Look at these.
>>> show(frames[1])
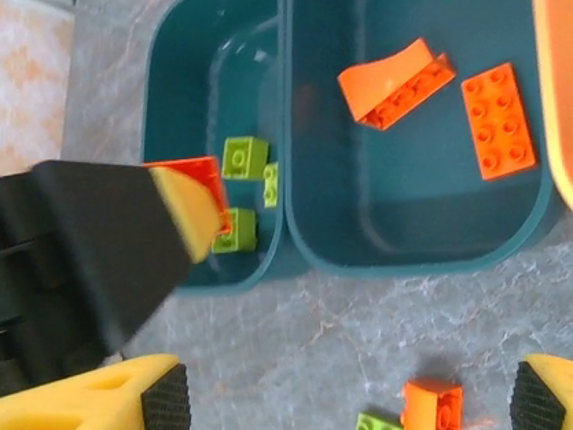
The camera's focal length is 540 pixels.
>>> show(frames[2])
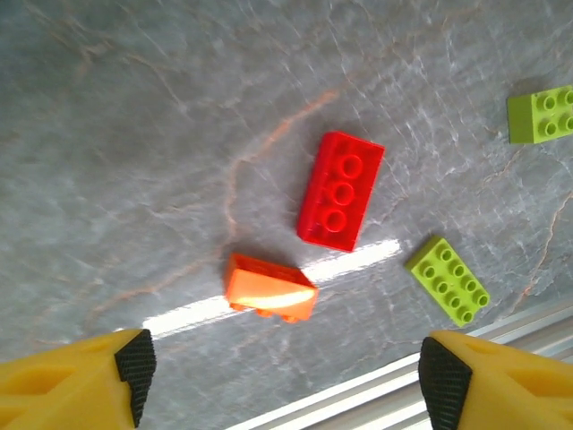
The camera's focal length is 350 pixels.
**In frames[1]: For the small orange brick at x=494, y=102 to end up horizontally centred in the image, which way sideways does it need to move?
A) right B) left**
B

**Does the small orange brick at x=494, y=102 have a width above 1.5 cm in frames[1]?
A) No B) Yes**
B

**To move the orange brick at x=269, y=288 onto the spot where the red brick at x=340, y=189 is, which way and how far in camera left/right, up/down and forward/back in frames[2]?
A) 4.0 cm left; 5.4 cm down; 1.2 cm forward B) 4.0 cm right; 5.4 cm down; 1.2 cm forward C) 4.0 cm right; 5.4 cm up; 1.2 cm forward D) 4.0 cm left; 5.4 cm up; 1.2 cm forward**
C

